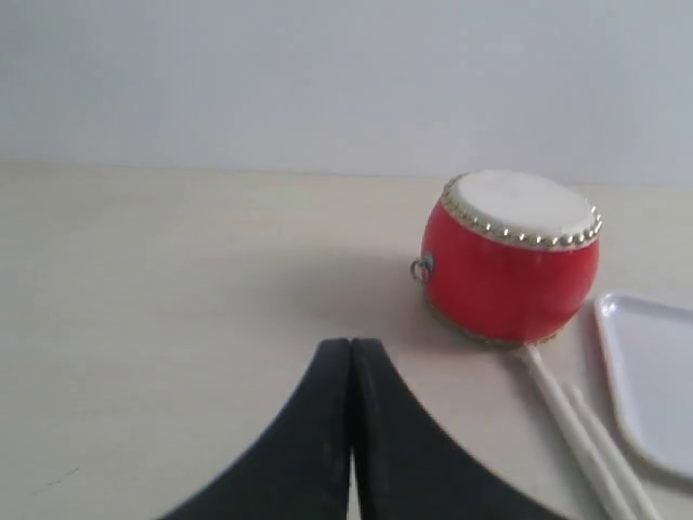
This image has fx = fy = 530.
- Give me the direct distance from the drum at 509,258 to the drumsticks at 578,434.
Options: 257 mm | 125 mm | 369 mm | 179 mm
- 125 mm
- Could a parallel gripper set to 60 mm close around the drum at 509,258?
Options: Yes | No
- No
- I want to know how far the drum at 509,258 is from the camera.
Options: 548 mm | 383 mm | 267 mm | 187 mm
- 383 mm
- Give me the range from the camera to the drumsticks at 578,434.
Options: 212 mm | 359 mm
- 359 mm
